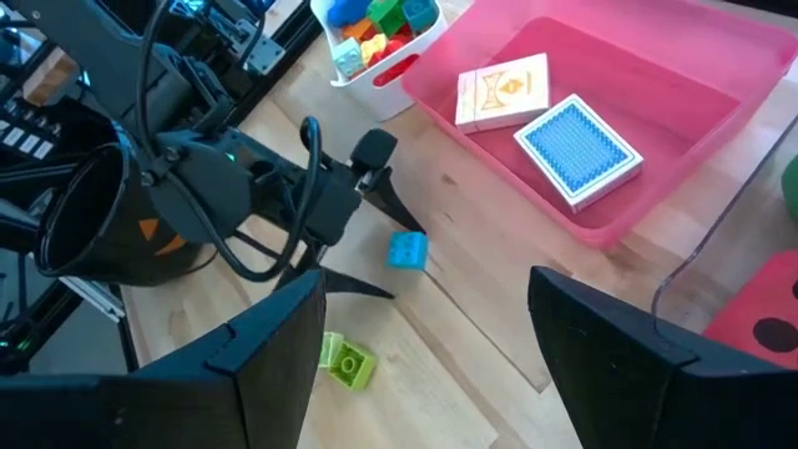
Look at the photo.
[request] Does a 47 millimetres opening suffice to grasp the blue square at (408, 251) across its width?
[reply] yes
